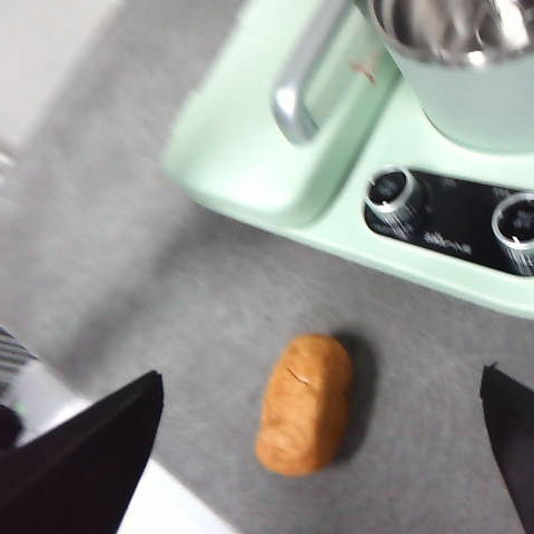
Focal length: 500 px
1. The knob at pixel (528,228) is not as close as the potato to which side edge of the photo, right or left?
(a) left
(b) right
a
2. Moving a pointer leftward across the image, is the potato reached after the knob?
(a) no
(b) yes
b
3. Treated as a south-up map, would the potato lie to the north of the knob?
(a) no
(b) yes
b
